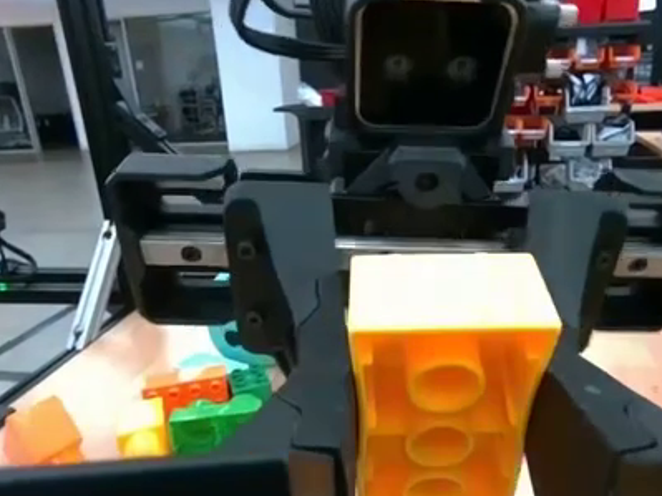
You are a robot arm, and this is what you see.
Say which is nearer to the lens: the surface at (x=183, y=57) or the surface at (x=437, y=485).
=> The surface at (x=437, y=485)
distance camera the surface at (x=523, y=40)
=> About 15.2 cm
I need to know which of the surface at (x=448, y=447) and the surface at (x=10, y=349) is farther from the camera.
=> The surface at (x=10, y=349)
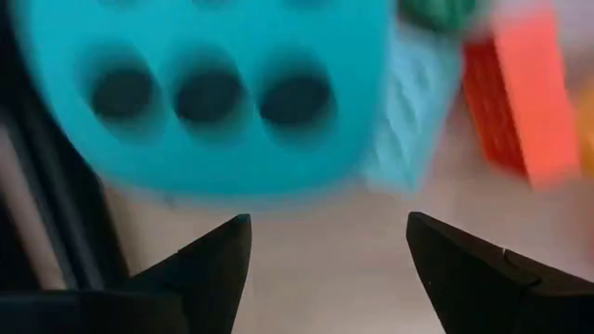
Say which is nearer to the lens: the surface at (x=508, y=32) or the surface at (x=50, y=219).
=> The surface at (x=508, y=32)
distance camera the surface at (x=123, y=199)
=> About 15.9 cm
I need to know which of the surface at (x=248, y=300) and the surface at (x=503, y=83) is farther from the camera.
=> The surface at (x=248, y=300)
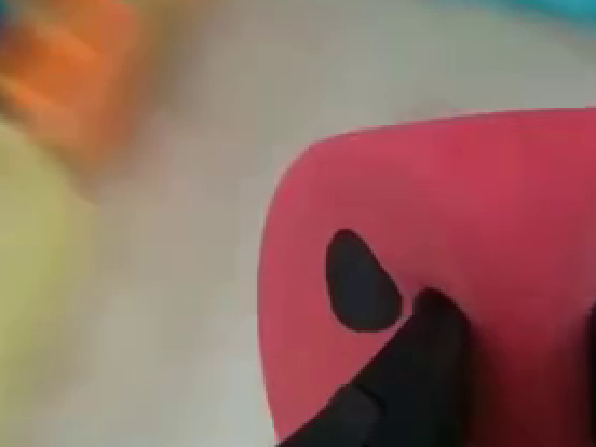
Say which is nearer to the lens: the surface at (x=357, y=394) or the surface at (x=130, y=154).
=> The surface at (x=357, y=394)
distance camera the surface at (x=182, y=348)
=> About 31.0 cm
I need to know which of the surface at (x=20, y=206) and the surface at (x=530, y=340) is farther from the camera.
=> The surface at (x=20, y=206)
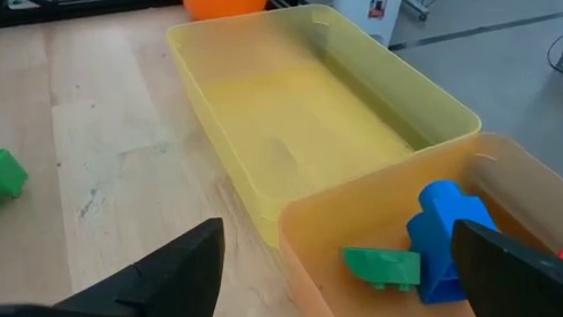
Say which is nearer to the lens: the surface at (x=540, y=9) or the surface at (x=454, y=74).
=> The surface at (x=454, y=74)
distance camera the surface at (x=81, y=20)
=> About 53.2 cm
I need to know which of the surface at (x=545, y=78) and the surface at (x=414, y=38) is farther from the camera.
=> The surface at (x=414, y=38)
